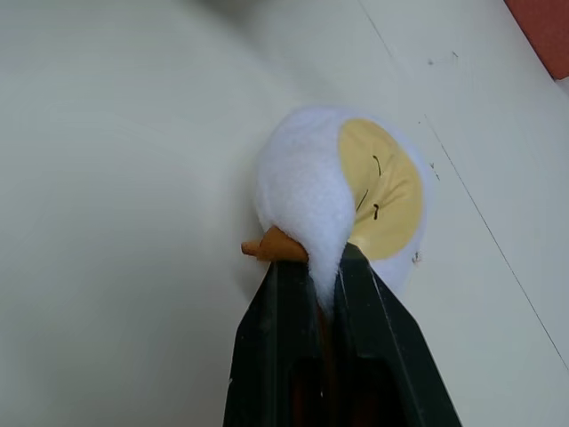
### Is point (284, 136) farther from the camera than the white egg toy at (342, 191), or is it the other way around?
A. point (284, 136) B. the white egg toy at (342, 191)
A

